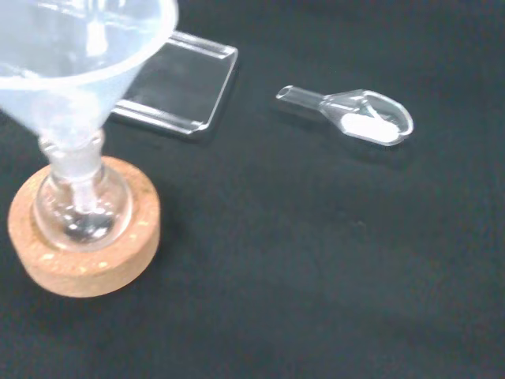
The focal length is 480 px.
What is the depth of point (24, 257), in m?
0.245
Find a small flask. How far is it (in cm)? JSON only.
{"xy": [84, 208], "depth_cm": 24.0}
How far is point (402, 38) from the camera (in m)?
0.462
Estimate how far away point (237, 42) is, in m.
0.419
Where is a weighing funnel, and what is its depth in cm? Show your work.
Position in the image: (355, 114)
Opposite edges: (280, 90), (413, 128)
Size in the image = √((413 - 280)² + (128 - 90)²) = 138 px
Physical size ≈ 11.0 cm
Distance = focal length · physical size / size in the image = 480 · 11.0 / 138 = 38.3 cm
